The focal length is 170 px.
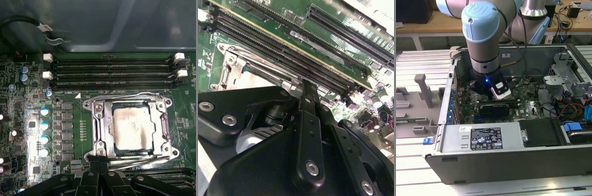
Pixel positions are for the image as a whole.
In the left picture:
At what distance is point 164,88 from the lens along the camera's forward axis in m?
0.20

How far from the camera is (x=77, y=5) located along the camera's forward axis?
133mm

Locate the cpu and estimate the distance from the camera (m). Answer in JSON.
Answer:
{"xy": [132, 129], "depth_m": 0.177}

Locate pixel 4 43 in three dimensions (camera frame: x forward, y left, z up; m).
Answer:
(0.154, 0.090, 0.053)

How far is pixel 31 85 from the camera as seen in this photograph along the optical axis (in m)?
0.18

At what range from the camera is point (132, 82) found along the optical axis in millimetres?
195

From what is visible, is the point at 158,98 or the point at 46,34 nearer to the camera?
the point at 46,34

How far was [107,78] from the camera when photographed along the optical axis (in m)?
0.19

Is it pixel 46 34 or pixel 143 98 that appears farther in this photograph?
pixel 143 98

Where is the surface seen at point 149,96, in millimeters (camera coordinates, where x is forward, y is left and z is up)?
(192, -59, 2)

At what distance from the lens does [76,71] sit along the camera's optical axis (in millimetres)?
188

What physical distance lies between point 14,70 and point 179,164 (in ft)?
0.70

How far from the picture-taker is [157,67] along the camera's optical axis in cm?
20.0

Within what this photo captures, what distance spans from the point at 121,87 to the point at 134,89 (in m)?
0.01

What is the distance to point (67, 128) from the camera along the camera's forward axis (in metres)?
0.17

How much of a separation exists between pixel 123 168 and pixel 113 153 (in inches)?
0.78

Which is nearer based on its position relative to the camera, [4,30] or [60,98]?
[4,30]

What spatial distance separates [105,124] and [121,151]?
0.03 m
